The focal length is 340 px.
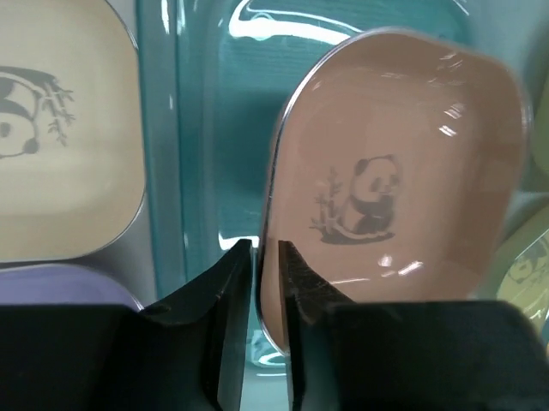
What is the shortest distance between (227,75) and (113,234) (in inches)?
4.91

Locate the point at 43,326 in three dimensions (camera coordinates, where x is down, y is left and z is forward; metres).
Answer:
(0.011, 0.023, 0.032)

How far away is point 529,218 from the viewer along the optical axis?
29.8 centimetres

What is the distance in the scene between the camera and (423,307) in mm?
34

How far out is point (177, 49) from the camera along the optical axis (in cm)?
19.1

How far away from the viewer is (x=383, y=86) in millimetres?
148

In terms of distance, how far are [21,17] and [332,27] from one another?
0.564 feet

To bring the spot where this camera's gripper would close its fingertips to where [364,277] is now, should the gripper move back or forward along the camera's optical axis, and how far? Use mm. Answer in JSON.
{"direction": "forward", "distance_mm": 38}

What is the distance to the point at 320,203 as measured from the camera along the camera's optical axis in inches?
6.51

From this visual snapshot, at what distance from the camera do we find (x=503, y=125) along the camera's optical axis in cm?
16.1

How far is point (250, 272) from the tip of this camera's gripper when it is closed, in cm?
1.3

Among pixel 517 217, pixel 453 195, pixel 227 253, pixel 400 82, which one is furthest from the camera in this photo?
pixel 517 217

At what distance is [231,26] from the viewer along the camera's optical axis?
0.195 metres

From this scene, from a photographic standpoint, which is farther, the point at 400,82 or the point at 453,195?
the point at 453,195

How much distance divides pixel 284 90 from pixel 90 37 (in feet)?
0.371

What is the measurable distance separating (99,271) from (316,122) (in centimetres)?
15.0

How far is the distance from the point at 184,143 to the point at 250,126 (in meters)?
0.043

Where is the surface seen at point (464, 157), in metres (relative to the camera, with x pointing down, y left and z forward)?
(-0.027, -0.095, 0.169)

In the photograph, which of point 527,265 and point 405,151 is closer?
point 405,151

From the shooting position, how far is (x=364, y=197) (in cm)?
16.9

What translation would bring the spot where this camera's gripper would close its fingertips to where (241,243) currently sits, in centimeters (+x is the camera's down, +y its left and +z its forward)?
(-0.3, 0.8, -1.4)

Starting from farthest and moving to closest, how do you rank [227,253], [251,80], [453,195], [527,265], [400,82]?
[527,265], [251,80], [453,195], [400,82], [227,253]

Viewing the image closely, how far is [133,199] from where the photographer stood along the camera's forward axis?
21.4cm

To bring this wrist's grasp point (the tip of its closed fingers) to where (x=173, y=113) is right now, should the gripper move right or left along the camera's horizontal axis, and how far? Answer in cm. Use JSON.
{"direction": "left", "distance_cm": 5.7}

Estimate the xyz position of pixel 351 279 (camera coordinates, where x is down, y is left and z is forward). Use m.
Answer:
(0.039, -0.041, 0.187)

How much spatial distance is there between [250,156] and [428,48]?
0.393ft

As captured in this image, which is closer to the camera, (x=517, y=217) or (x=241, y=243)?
(x=241, y=243)
